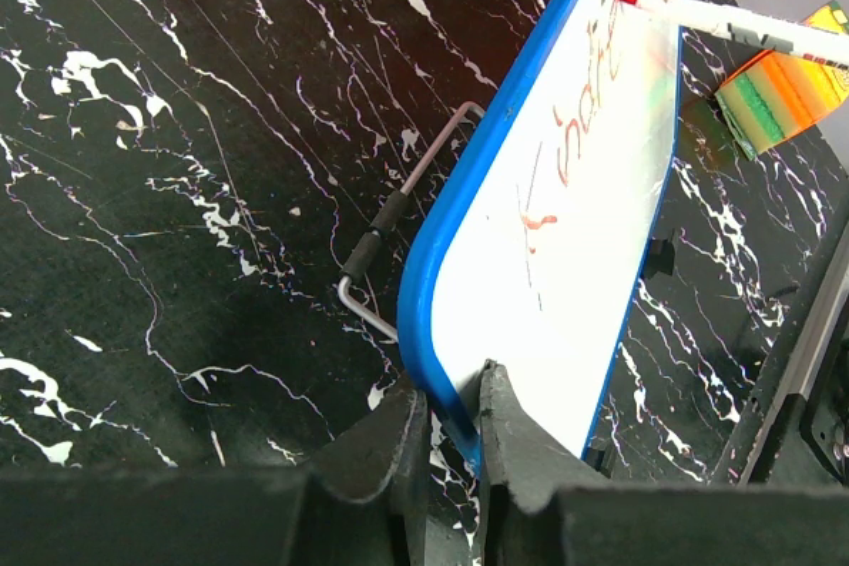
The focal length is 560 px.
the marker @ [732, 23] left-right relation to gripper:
right
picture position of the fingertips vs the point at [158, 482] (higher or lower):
higher
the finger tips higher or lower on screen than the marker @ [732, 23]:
lower
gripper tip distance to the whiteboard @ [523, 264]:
0.036 meters
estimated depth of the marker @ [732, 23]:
0.190 meters
